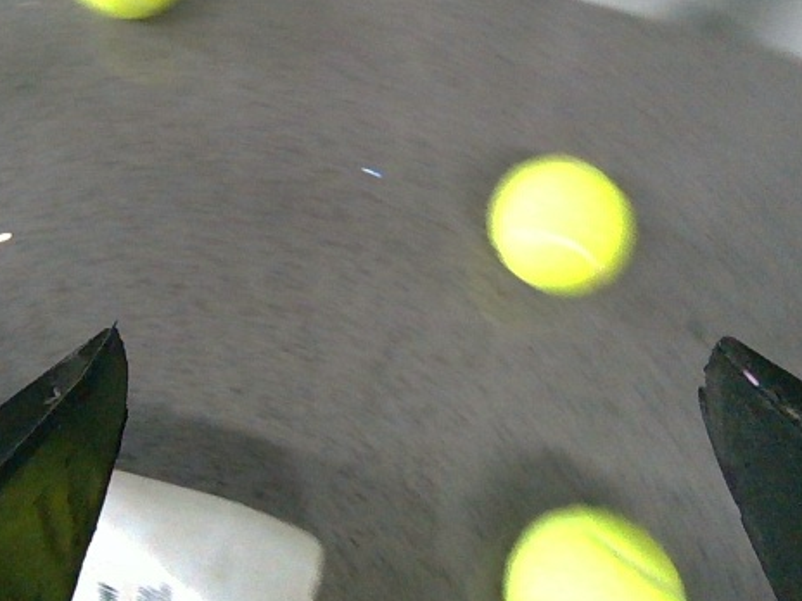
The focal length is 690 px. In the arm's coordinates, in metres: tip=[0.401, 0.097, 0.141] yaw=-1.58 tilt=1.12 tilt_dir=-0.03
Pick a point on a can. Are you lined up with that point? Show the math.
Can: pixel (201, 553)
Where the gripper would land if lowered vertically: (340, 554)
Offset right in the image ≈ -0.051 m
Offset up in the image ≈ -0.007 m
Image right, in the arm's axes = (cos(yaw), sin(yaw)) = (cos(-1.58), sin(-1.58)) = (-0.009, -1.000)
Image up, in the arm's axes = (-sin(yaw), cos(yaw)) = (1.000, -0.009)
Move = offset right × image right + offset up × image up = -0.051 × (-0.009, -1.000) + (-0.007) × (1.000, -0.009) = (-0.007, 0.051) m
Goal = tip + move = (0.401, 0.097) + (-0.007, 0.051) = (0.394, 0.148) m
Length of the move = √((-0.007)² + 0.051²) = 0.051 m
Lined up (within 0.02 m)? 0.051 ≥ 0.02, so no
